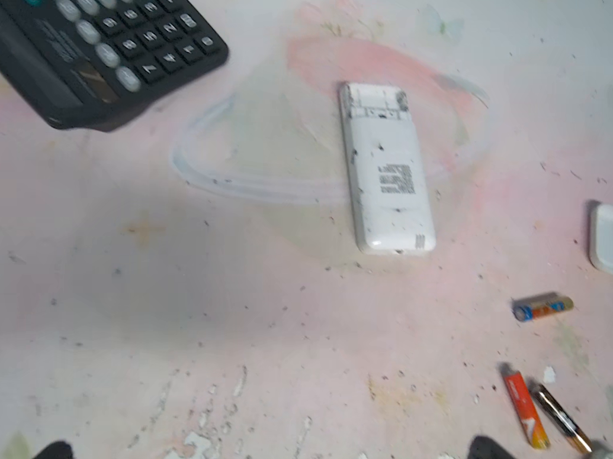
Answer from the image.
- the single battery at x=543, y=307 side-to-side offset from the fingertips: 19.8 cm to the right
- jaw tips to the single battery at x=543, y=307 forward along the tool axis: 16.2 cm
